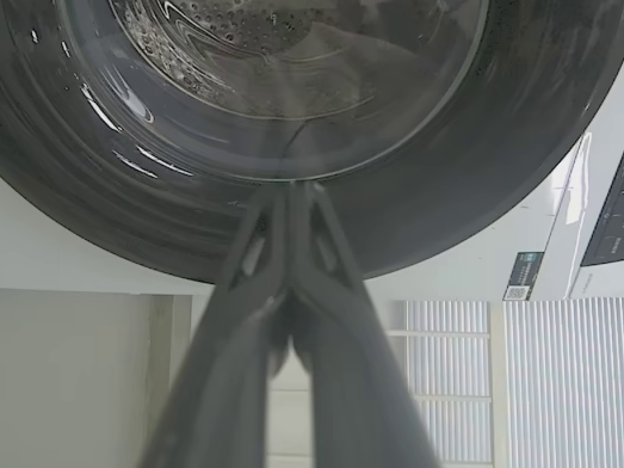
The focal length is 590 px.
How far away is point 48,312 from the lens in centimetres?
106.7

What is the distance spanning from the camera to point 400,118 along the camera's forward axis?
46.8 cm

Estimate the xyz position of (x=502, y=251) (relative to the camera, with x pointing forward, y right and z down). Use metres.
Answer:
(0.535, 0.171, 0.015)

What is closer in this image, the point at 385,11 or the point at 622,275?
the point at 385,11

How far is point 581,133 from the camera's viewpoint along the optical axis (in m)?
0.412

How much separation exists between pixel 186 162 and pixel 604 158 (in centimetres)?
34.4

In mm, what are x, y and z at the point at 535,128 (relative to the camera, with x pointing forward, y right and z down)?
(420, 161, -77)

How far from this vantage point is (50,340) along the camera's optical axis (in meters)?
1.061

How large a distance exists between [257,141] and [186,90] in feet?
0.242

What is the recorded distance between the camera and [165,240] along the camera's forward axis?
0.496 meters

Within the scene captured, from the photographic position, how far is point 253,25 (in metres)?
0.444

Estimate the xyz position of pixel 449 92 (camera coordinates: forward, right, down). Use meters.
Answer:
(0.440, 0.105, -0.108)

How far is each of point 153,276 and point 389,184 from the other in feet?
0.805

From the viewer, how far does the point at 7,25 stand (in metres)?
0.379

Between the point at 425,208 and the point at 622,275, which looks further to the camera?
the point at 622,275

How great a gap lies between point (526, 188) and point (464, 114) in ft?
0.242

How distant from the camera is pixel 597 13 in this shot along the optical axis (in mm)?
359

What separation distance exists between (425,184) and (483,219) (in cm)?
5.3

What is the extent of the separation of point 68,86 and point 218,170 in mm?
142

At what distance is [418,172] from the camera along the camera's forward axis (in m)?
0.469
